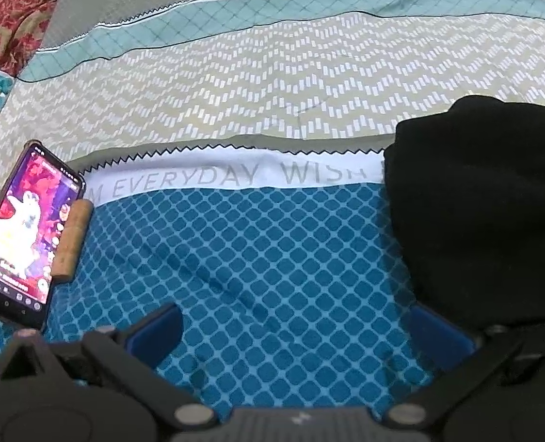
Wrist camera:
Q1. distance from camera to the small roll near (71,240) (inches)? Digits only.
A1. 11.1

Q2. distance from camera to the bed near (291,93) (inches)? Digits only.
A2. 13.7

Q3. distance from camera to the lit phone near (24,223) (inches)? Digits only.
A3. 10.0

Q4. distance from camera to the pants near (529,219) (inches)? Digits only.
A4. 6.2

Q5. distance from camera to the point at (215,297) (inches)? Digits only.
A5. 9.1

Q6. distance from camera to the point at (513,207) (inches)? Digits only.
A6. 6.4

